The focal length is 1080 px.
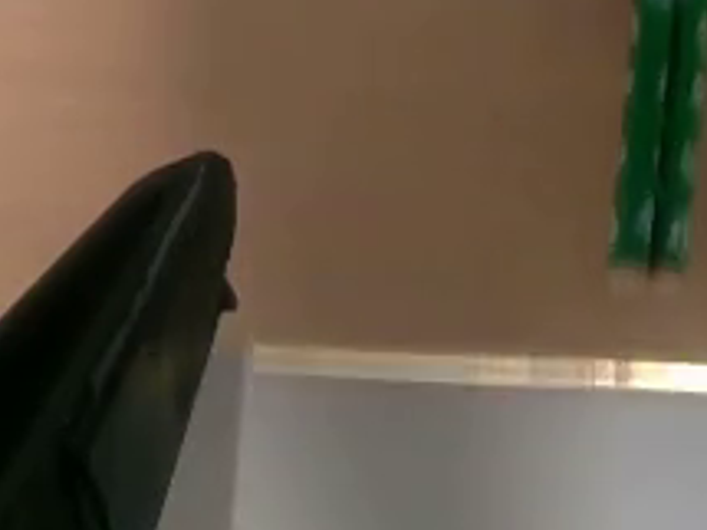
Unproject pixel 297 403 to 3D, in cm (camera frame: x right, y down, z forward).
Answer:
(-2.8, 7.8, 63.1)

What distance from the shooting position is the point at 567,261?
20.1 cm

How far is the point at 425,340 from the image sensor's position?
8.08 inches

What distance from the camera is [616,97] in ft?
0.660

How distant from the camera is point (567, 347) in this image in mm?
199

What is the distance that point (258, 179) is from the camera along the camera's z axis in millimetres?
214

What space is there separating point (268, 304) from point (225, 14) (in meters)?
0.058

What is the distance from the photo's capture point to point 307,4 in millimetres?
215

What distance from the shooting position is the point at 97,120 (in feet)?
0.726

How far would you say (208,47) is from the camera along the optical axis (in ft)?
0.715

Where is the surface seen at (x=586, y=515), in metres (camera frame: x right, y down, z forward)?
(0.134, 0.142, 0.605)

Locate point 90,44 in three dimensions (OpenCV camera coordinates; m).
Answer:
(-0.050, -0.044, 0.223)

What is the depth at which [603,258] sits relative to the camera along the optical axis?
19.8 cm

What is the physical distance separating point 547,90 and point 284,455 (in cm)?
45.5

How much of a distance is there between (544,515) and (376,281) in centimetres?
43.8

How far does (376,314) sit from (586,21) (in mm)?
70
